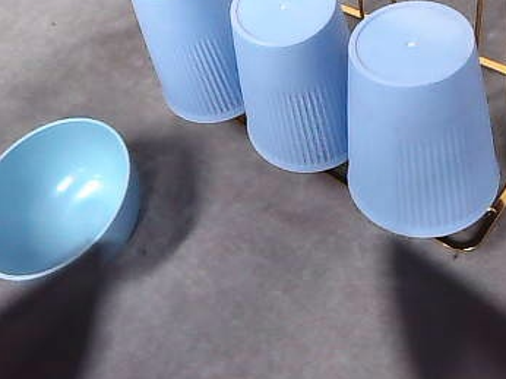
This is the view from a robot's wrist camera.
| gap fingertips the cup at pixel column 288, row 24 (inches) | 8.9 |
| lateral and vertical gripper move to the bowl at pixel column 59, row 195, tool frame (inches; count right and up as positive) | [-5.5, -6.8] |
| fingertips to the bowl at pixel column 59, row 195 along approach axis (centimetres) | 33.5 |
